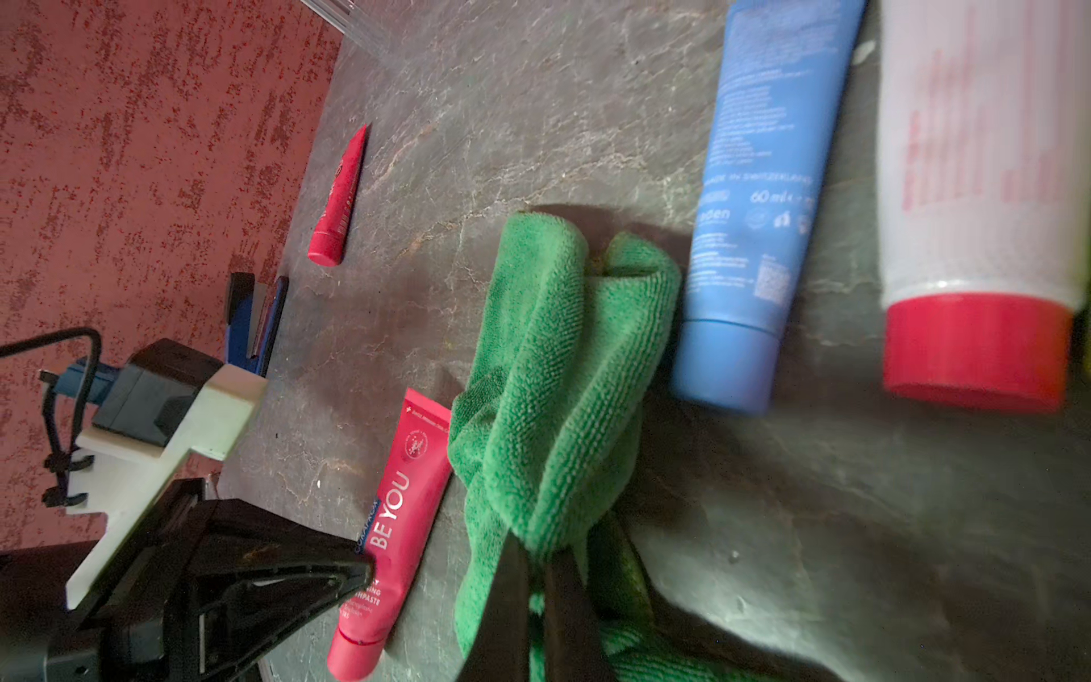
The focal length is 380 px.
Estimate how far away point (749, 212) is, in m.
0.119
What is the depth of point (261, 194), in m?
0.597
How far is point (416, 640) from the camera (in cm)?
21.5
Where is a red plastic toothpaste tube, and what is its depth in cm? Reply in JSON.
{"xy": [327, 242], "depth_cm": 38.7}
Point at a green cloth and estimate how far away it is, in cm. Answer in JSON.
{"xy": [577, 318], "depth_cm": 12.7}
